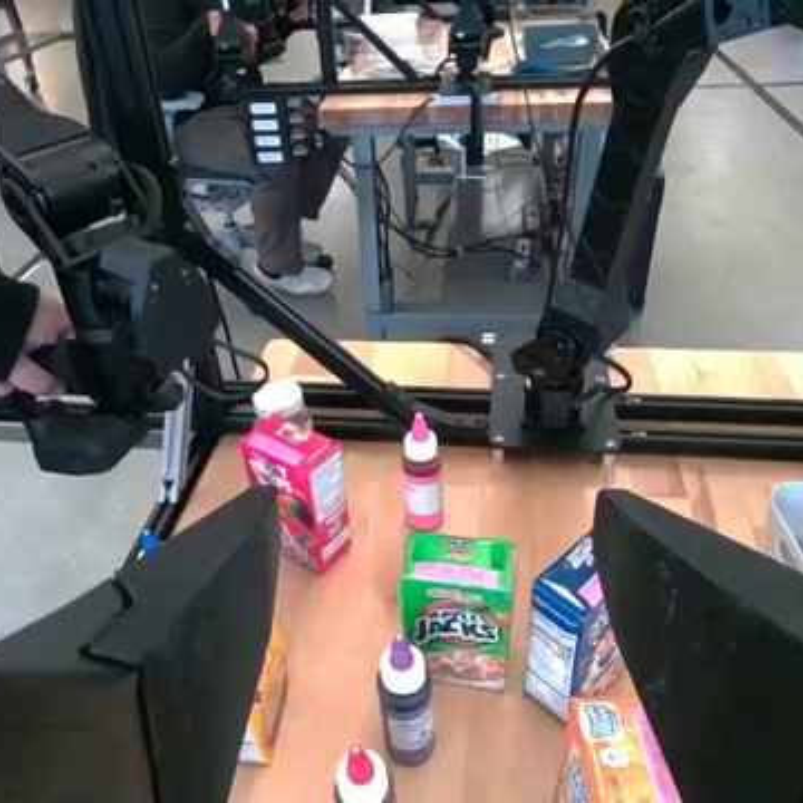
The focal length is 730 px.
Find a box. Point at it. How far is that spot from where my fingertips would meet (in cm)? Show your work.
Where the fingertips would meet: at (445, 520), depth ≈ 10.9 cm
Box: at (456, 581), depth ≈ 45.9 cm
Forward = object depth - fingertip depth = 45.9 - 10.9 = 35.0 cm
Right of the fingertips ≈ 4.1 cm
Down from the fingertips ≈ 9.8 cm
Total distance = sqrt(forward^2 + right^2 + down^2) = sqrt(35.0^2 + 4.1^2 + 9.8^2) = 36.6 cm
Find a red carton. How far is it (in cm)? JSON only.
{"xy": [297, 465], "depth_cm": 55.9}
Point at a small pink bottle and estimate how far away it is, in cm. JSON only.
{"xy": [420, 442], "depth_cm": 60.6}
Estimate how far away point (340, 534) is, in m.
0.62
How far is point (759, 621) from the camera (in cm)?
6.8
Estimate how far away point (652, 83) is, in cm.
49.7
